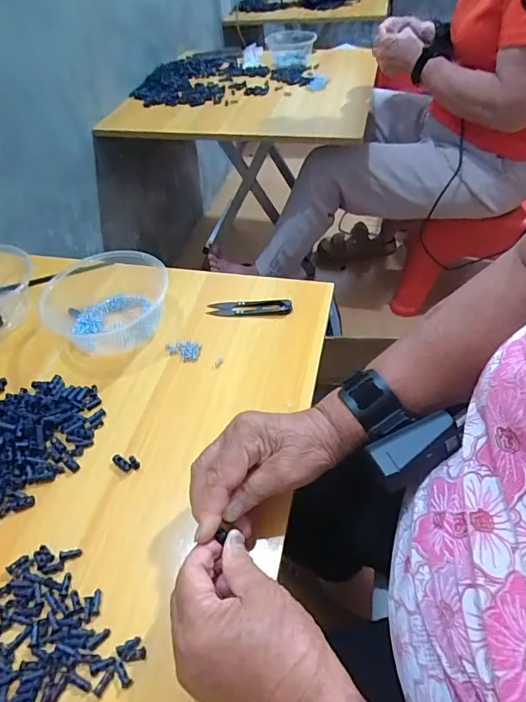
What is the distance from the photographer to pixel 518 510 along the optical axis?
0.203 meters

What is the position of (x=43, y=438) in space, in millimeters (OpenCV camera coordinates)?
(-210, 83, 410)

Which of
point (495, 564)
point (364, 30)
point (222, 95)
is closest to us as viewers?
point (495, 564)

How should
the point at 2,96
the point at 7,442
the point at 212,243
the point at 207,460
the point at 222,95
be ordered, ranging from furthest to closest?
the point at 212,243 → the point at 222,95 → the point at 2,96 → the point at 7,442 → the point at 207,460

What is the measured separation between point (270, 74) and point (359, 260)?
1.921 ft

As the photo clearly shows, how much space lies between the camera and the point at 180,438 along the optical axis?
0.417 metres

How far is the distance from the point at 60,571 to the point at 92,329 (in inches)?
10.41

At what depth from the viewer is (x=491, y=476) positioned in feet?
0.753

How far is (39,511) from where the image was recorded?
1.216 feet

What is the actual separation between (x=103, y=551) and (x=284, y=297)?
331 mm

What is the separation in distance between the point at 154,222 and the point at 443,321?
1.175 meters

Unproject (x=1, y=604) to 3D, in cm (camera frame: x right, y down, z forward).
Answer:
(-19.7, 19.1, 32.2)

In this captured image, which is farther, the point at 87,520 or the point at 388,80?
the point at 388,80

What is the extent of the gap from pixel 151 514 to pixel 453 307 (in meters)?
0.299

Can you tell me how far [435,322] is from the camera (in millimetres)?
336

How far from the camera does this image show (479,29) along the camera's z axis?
778 mm

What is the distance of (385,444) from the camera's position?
12.47 inches

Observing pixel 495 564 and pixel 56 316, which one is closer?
pixel 495 564

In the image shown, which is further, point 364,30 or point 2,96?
point 364,30

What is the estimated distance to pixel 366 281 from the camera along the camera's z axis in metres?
1.412

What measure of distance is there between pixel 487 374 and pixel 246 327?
0.301 m

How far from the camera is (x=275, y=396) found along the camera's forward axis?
1.478 feet

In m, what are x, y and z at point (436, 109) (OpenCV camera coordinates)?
(0.379, -0.529, 0.937)
